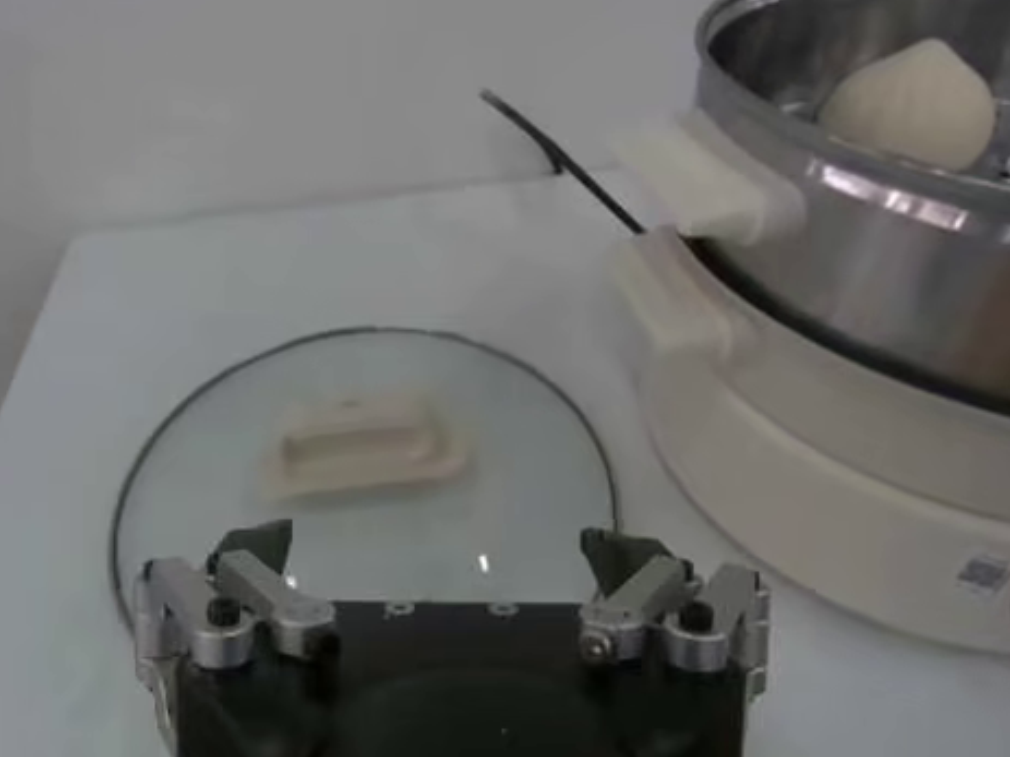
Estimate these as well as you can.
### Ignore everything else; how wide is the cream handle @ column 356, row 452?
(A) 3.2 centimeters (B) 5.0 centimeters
B

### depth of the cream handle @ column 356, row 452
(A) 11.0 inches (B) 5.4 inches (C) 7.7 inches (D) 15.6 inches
D

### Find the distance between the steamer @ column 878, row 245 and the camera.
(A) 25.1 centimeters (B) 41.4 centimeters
A

